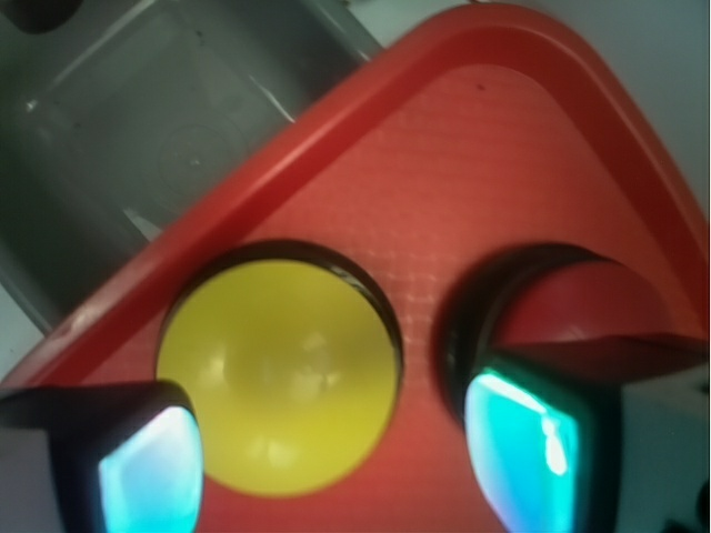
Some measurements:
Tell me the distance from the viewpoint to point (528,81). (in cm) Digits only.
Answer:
14.5
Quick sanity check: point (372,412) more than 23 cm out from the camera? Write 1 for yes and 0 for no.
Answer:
0
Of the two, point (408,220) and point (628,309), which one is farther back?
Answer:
point (408,220)
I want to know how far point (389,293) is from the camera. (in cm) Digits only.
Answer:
14.1
